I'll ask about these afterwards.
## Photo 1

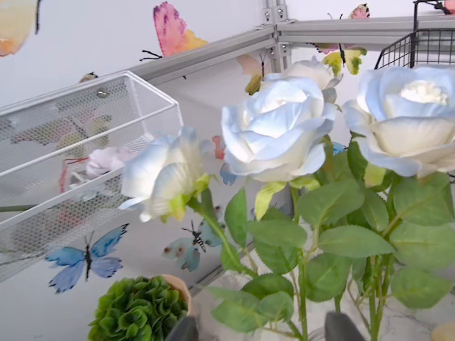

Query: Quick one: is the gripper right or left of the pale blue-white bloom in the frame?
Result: Left.
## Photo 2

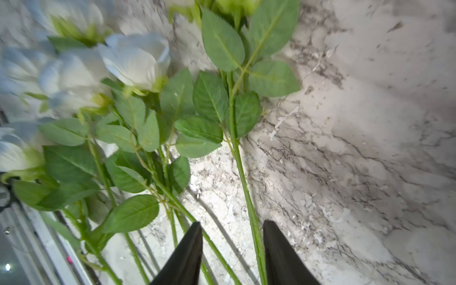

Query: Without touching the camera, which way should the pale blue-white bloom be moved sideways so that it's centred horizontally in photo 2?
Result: Right.
